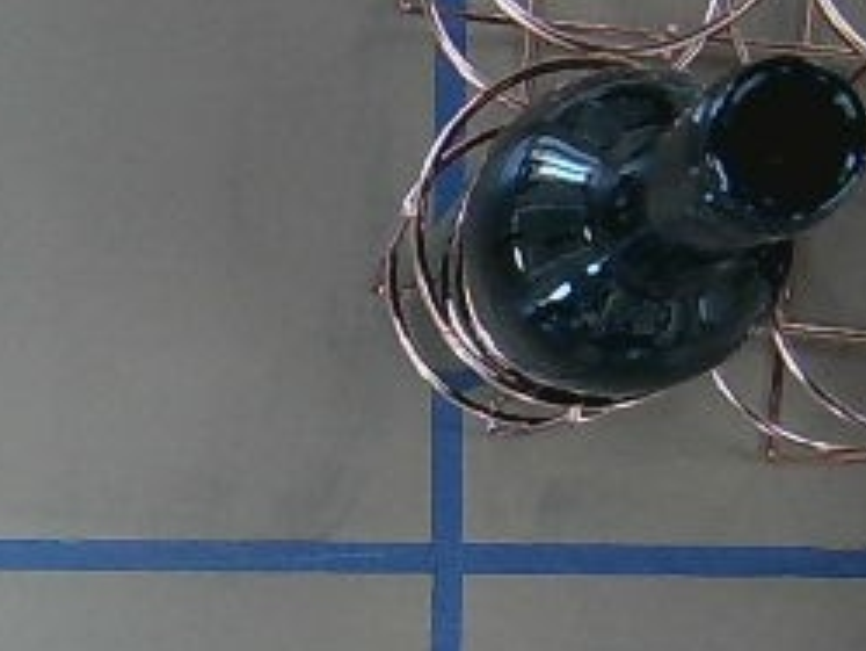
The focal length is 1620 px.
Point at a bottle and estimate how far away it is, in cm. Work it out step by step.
Pixel: (634, 214)
Edge pixels: (520, 121), (780, 289)
Apparent size = √((780 - 520)² + (289 - 121)²) = 310 px
Real size ≈ 6.6 cm
Depth = focal length · real size / apparent size = 1620 · 6.6 / 310 = 34.5 cm
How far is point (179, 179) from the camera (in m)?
0.51
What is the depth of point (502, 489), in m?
0.51
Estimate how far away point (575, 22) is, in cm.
51.2
